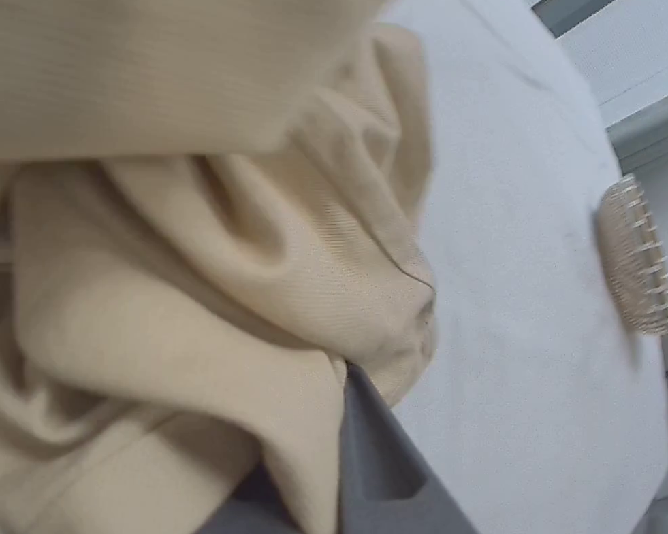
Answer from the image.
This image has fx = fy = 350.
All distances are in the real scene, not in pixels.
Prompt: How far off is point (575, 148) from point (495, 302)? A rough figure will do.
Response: About 54 cm.

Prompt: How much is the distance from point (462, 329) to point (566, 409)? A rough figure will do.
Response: About 19 cm.

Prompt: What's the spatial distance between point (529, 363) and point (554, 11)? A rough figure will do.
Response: About 140 cm.

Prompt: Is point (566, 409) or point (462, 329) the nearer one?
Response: Point (462, 329).

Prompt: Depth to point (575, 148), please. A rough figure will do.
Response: About 58 cm.

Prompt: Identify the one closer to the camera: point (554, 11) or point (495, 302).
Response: Point (495, 302).

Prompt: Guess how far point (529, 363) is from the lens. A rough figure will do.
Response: About 27 cm.

